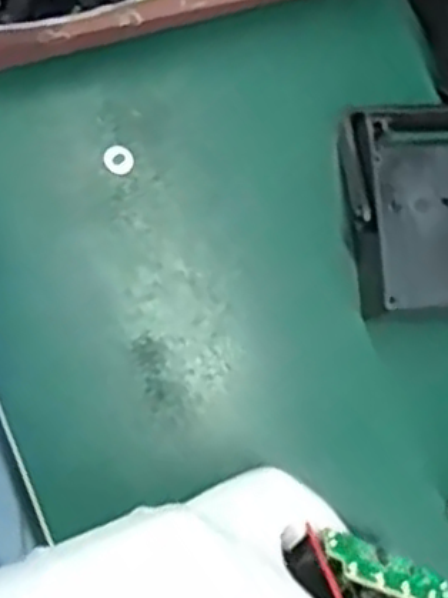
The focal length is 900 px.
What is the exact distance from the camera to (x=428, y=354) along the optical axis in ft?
1.293

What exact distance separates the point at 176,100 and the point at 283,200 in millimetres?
66

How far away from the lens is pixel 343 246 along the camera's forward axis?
396 mm

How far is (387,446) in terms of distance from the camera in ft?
1.272

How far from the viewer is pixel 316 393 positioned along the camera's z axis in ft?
1.269

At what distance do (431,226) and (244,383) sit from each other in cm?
10.9

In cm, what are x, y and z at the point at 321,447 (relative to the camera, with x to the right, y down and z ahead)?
(4.0, 6.0, 38.6)

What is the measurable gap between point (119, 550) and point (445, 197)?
0.222 m

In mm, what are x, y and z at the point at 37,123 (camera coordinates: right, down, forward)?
(-84, -79, 392)

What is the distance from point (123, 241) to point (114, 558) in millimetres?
158

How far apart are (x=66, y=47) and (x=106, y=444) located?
172mm

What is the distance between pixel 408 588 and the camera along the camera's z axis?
1.045 ft

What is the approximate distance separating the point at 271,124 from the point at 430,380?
0.423 ft

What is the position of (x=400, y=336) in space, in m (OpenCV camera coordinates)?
(0.074, 0.015, 0.393)

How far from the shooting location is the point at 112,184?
39.1 centimetres

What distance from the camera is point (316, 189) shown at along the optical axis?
39.8 centimetres

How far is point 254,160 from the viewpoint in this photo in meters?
0.398

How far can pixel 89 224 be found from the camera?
0.389 metres
